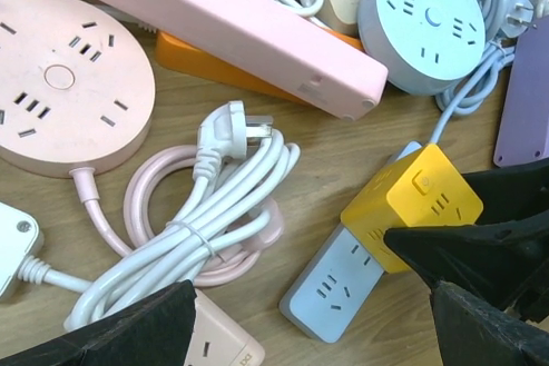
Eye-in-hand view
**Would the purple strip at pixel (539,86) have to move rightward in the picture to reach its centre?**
no

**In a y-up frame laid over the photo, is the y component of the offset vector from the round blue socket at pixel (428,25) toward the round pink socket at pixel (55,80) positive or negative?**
negative

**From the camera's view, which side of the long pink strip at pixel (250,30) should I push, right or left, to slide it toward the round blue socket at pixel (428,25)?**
left

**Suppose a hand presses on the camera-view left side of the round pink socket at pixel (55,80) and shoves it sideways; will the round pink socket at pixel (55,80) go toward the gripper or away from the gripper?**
toward the gripper

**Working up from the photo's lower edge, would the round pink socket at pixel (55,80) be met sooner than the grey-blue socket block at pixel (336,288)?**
no

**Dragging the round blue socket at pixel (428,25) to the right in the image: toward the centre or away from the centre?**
away from the centre

